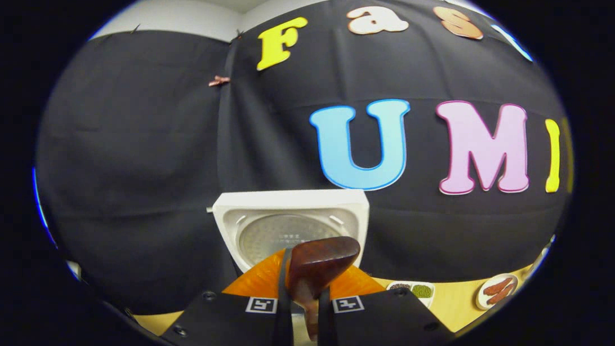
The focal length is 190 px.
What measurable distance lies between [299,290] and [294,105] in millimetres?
616

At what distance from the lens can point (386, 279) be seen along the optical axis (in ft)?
1.648

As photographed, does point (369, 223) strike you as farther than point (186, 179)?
No

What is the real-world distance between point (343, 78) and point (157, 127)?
2.640 feet

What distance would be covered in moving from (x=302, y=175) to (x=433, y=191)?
0.427m

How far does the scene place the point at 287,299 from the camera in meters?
0.069

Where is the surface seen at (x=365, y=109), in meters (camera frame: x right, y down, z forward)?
(0.176, -0.216, 0.497)

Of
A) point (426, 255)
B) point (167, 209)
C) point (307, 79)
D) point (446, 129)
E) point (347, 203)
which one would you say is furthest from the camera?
point (167, 209)

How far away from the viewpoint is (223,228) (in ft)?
0.785

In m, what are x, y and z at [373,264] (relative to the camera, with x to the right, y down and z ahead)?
(0.229, 0.358, 0.524)

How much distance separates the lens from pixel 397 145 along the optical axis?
0.463 meters

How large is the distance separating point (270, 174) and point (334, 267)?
586mm

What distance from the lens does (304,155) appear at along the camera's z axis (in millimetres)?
608

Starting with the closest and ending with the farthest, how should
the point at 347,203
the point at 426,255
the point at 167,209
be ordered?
1. the point at 347,203
2. the point at 426,255
3. the point at 167,209

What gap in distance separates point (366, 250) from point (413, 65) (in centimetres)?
69.9

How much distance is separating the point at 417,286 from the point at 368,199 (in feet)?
1.219

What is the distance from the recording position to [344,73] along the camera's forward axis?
0.508 meters

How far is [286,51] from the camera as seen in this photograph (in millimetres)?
576

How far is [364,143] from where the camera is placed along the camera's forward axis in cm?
51.3

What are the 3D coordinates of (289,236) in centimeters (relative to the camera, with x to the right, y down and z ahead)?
(-2.6, 10.6, 25.0)

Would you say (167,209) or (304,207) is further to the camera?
(167,209)

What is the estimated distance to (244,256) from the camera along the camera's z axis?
26.2 centimetres
